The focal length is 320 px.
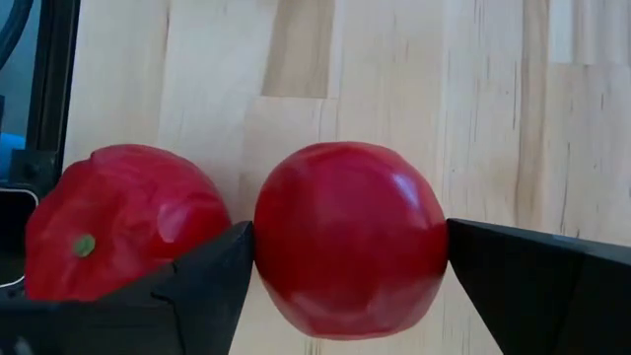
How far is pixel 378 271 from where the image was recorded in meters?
0.088

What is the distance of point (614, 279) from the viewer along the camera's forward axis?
5.3 centimetres

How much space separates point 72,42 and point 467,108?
0.639ft

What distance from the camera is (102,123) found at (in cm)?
15.6

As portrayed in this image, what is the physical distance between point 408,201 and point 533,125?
0.084 meters

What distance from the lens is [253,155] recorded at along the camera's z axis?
146 mm

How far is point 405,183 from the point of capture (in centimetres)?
9.3

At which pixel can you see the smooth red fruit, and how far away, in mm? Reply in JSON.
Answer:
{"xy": [271, 232], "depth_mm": 98}

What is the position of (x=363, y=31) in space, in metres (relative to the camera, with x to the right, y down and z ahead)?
(0.020, -0.067, 0.144)

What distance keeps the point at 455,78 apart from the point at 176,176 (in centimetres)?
11.9

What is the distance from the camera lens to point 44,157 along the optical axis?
155mm

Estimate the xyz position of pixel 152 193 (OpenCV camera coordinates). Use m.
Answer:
(-0.051, 0.005, 0.097)

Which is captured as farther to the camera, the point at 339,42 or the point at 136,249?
the point at 339,42

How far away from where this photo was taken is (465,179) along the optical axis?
0.136 m

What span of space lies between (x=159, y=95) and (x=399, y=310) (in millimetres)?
141

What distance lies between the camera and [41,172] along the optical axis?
15.3cm

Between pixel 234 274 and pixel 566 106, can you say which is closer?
pixel 234 274

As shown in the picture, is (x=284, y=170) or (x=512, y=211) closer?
(x=284, y=170)
